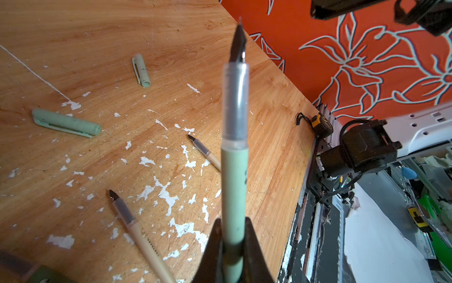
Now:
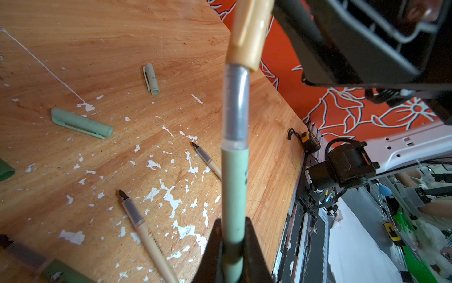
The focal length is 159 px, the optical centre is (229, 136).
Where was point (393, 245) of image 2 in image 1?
[418, 231]
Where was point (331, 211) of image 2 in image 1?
[347, 199]
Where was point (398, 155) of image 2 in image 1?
[425, 133]
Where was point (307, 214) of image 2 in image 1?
[319, 203]
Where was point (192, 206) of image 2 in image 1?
[190, 203]
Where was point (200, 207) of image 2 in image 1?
[199, 203]
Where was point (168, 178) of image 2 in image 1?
[163, 175]
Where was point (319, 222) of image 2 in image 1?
[333, 211]
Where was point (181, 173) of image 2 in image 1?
[177, 168]
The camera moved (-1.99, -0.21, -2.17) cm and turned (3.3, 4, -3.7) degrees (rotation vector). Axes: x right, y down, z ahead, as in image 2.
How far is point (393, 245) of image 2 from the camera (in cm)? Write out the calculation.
Match in image 1: (418, 231)
Lens distortion: small, but non-square pixels can throw off triangulation
Depth by eye ≈ 59.4 cm
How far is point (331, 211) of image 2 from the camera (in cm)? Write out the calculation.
Match in image 1: (347, 199)
Lens distortion: small
With the camera's turn undone = (347, 199) rotated by (-3.3, -4, 3.7) degrees = (329, 214)
Parallax in y = 214 − 211 = 3 px, too small to triangulate
Depth by eye ≈ 44.1 cm
